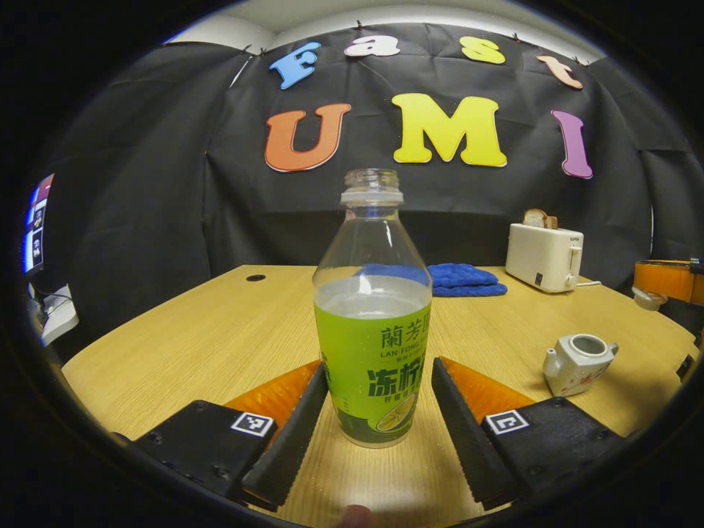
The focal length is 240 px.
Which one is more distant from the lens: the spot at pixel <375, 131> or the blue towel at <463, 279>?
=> spot at pixel <375, 131>
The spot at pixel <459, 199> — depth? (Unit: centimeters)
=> 56.1
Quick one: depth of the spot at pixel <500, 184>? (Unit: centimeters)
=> 52.4
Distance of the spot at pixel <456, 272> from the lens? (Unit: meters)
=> 0.462
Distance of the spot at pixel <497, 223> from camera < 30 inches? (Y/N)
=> Y.
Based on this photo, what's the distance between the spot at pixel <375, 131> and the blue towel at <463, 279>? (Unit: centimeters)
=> 51.4
